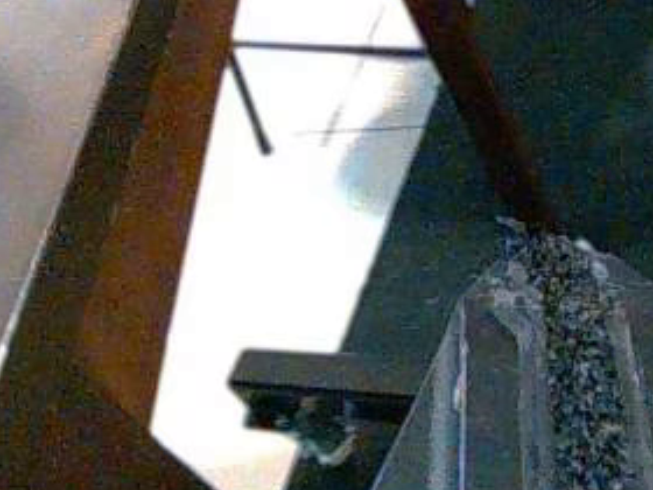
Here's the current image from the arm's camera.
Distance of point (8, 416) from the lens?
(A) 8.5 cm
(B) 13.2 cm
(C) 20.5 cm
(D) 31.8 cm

(C)

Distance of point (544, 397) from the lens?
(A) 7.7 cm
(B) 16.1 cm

(A)

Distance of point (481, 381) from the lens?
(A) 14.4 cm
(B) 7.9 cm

(B)

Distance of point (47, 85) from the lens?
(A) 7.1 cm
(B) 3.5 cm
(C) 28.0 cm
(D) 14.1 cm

(C)

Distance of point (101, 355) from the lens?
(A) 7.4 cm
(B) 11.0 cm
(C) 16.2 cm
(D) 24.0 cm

(D)

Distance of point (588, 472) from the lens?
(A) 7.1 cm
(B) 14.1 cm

(A)

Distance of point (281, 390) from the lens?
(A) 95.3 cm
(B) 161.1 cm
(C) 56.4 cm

(A)

